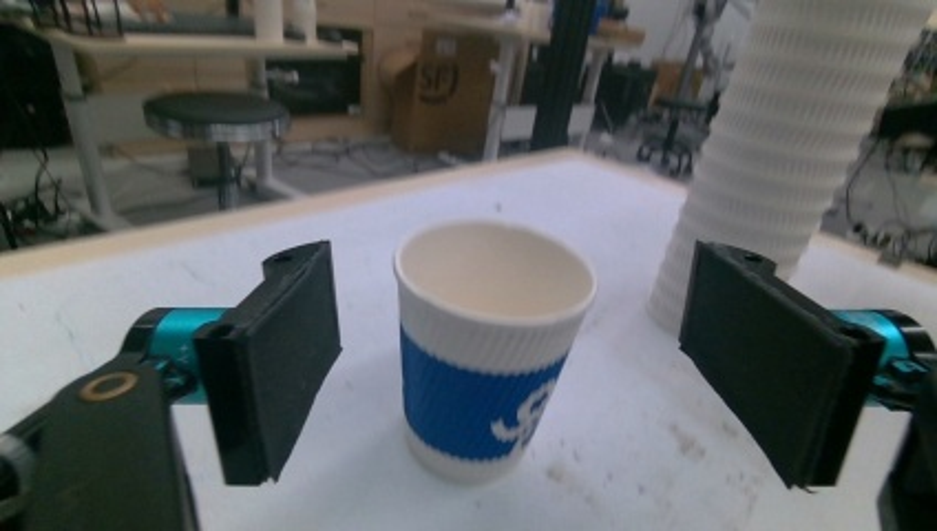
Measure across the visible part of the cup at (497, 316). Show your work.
Real span ≈ 10.6 cm
Endpoints: (491, 222), (507, 469)
Span in pixels = √((507 − 491)² + (469 − 222)²) = 248 px
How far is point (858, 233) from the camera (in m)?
2.586
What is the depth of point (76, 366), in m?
0.232
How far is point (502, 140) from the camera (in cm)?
236.0
